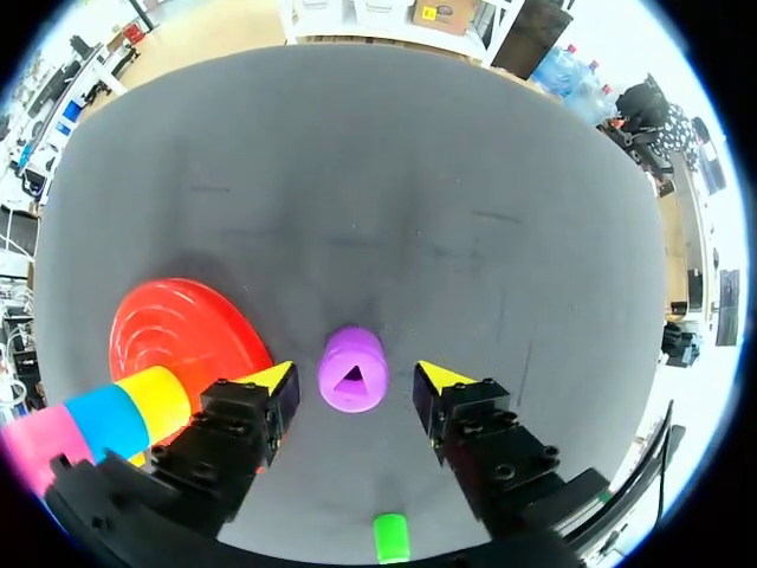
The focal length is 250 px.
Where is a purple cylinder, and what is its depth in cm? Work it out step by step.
Position in the image: (353, 369)
Endpoints: (318, 369), (387, 369)
Size in pixels = 387 - 318 = 69 px
True size ≈ 2.8 cm
Depth = focal length * true size / size in pixels = 250 * 2.8 / 69 = 10.1 cm
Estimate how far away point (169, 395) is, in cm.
11.2
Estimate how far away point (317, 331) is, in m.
0.15
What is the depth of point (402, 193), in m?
0.16
